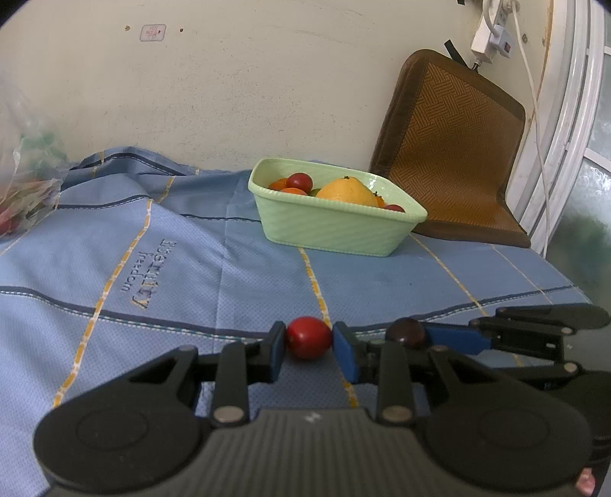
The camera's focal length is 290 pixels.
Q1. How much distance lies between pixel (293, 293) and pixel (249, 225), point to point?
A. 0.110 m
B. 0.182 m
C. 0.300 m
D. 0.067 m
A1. A. 0.110 m

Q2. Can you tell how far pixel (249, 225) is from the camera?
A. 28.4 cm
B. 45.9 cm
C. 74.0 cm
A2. A. 28.4 cm

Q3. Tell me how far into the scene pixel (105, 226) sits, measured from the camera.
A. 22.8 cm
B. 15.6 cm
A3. A. 22.8 cm

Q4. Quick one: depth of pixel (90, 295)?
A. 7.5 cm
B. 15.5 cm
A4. B. 15.5 cm

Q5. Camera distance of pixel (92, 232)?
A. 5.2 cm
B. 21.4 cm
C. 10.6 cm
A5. B. 21.4 cm

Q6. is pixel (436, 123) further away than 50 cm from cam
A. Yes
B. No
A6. B. No

